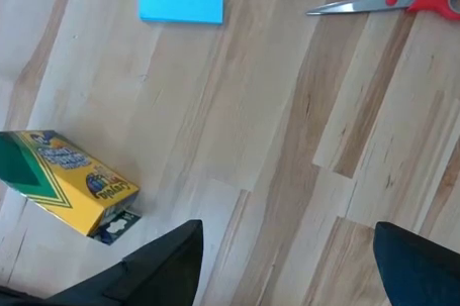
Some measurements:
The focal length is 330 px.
Operator: Estimate how far the yellow-green crayon box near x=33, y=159 sits to the left or right of the gripper tips. Report lengths in cm. Use signs: + is right.
Robot: -18.6
Operator: Need the vertical delta between the gripper's pointing axis and the light-blue notepad in tool coordinates. Report lengths in cm. Use signs: + is down.
Robot: -10.0
Operator: Is the light-blue notepad to the gripper's left or to its right?
Robot: left
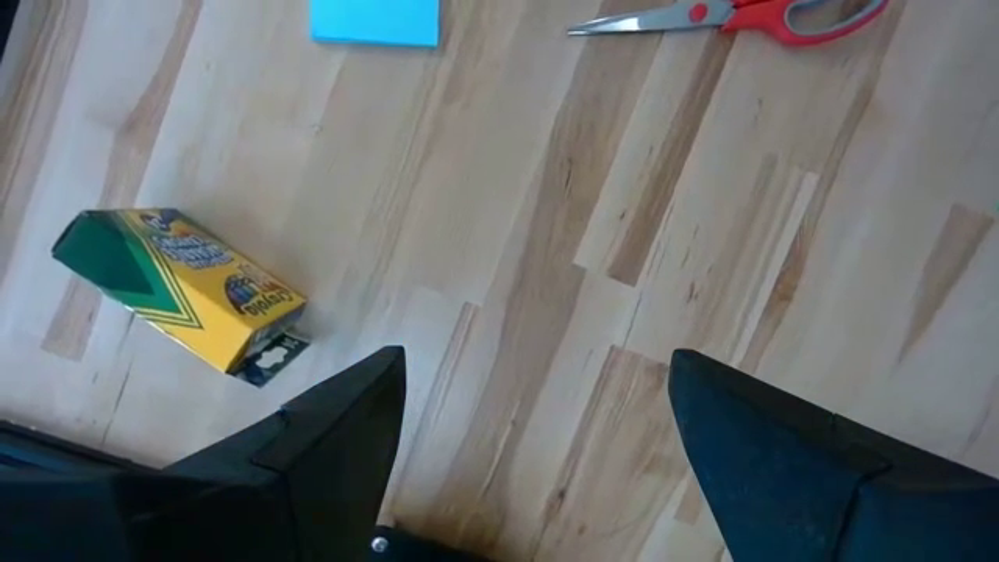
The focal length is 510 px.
Operator: Estimate how far the yellow-green crayon box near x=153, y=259 sits to the left or right of the gripper tips. Report lengths in cm. Positive means right.
Robot: -18.2
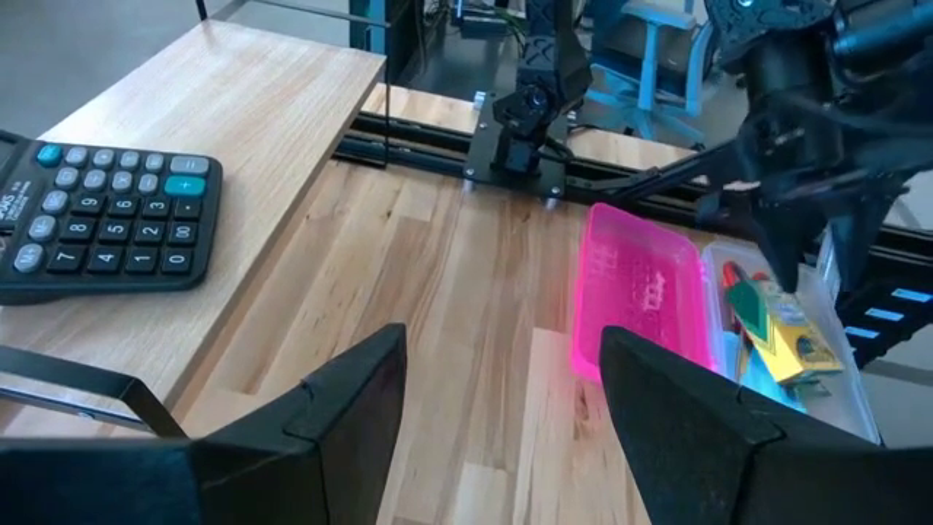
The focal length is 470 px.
Operator: Estimate how far the black calculator sits to the left or right of the gripper tips. Report lengths in cm. Count right as positive.
Robot: -22.8
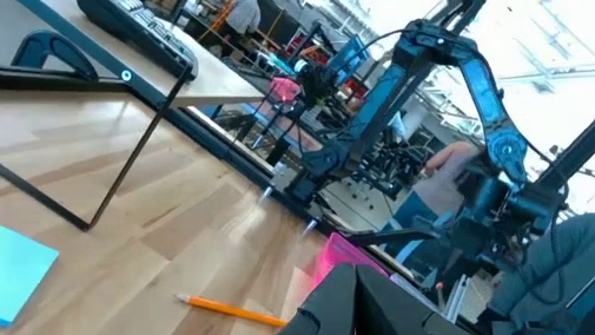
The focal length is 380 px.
Operator: Estimate how far the orange pencil sits to the left or right of the gripper tips. Report lengths in cm. Use signs: + is right.
Robot: -13.6
